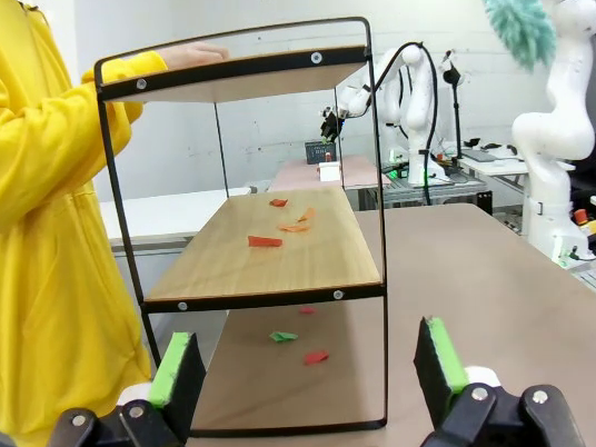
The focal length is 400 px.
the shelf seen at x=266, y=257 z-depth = 388 millimetres.
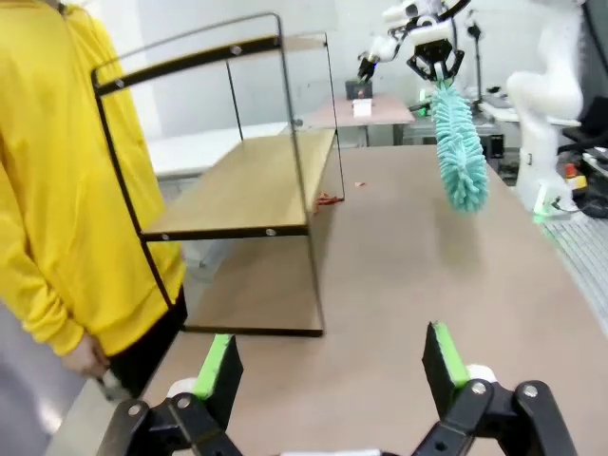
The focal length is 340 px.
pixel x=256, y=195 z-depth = 421 millimetres.
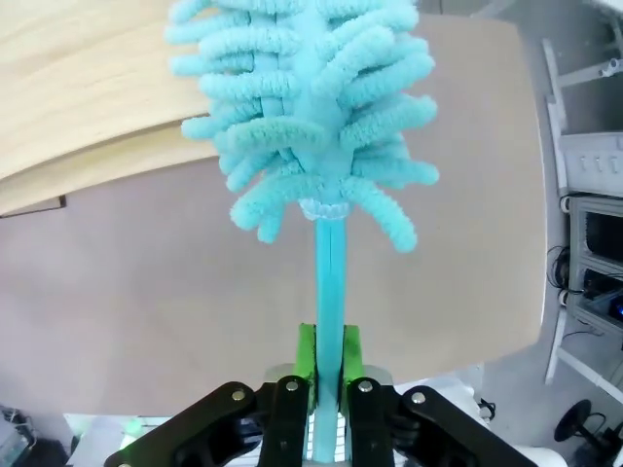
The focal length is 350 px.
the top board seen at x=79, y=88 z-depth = 131 millimetres.
